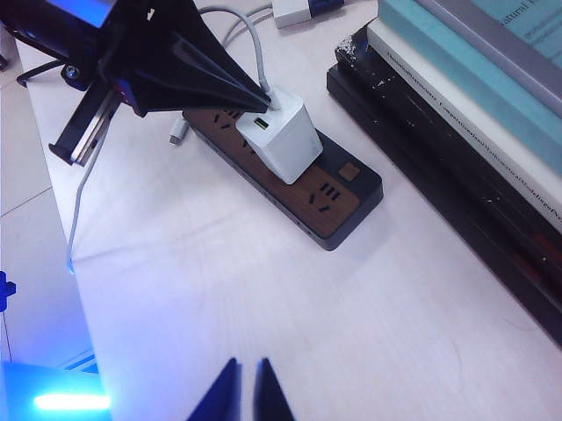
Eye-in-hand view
Q1. Which is the more faraway one, the surface at (237, 126) or the surface at (226, 142)?
A1. The surface at (226, 142) is the farther one.

Q2. Depth ordering question: the surface at (363, 326) in front of the surface at (27, 167) relative to the camera? Yes or no?
A2. yes

Q3. Which lies at the greater depth: the surface at (407, 246) or the surface at (72, 363)?
A3. It's the surface at (72, 363).

Q4. What's the camera depth reading for the surface at (289, 390)?
A4. About 0.305 m from the camera.

Q5. If you stretched a string from the surface at (27, 167) straight to the surface at (226, 142), how long would it be?
A5. The distance is about 1.542 m.

Q6. Using depth, how far is the surface at (289, 390) from the surface at (72, 363)?
A6. About 1.149 m apart.

